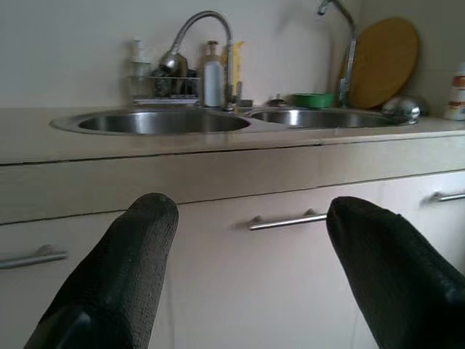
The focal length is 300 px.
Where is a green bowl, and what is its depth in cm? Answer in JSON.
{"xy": [318, 101], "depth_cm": 94.8}
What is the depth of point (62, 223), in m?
0.368
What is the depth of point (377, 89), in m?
0.930
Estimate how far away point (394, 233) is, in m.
0.070
